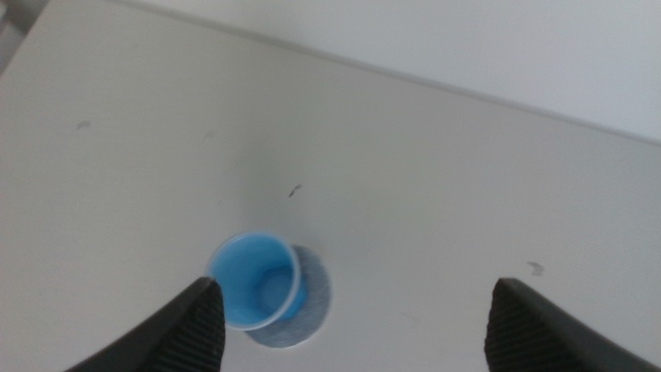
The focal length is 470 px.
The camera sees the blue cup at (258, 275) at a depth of 395 mm.
